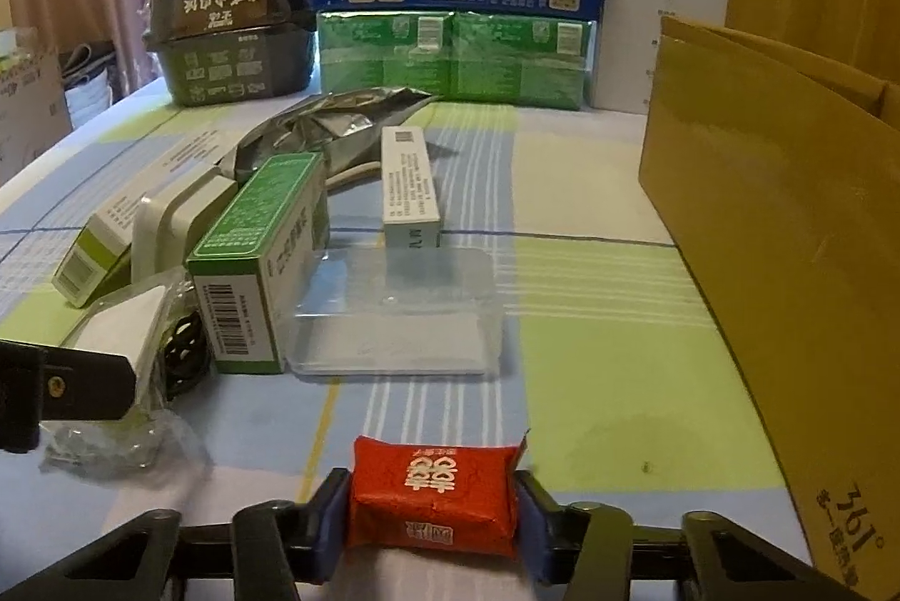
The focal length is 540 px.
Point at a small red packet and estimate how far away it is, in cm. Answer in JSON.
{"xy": [414, 493], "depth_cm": 13.0}
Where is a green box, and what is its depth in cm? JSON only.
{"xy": [251, 268], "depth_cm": 18.6}
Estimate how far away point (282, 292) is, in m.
0.214
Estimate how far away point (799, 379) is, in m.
0.166
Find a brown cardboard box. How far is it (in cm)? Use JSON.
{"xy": [833, 219], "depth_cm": 13.9}
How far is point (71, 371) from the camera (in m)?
0.119
